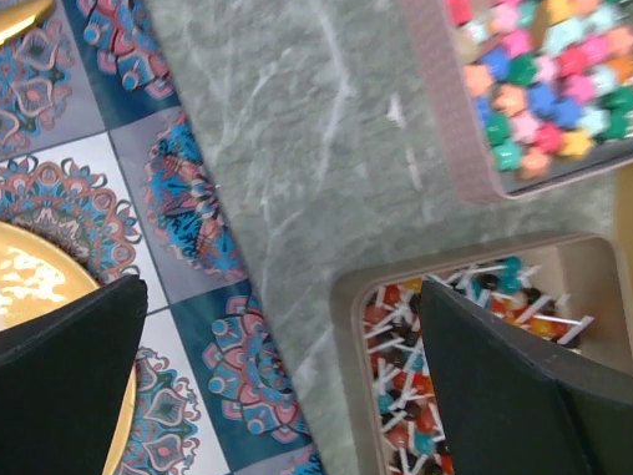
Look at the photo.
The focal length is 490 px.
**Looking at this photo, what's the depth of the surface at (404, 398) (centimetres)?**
About 32.8 centimetres from the camera.

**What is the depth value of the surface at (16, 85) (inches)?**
It's about 11.2 inches away.

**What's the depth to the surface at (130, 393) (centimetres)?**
Approximately 28.9 centimetres.

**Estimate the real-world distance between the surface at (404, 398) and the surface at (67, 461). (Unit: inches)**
It comes to 10.3 inches.

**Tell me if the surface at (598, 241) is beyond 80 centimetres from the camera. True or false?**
False

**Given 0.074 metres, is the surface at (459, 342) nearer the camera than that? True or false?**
False

